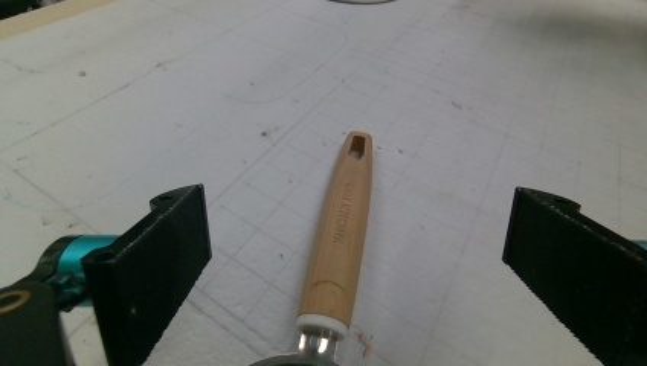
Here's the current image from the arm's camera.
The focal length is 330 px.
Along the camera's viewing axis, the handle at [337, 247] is 5.5 inches out.
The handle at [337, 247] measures 0.8 inches across.
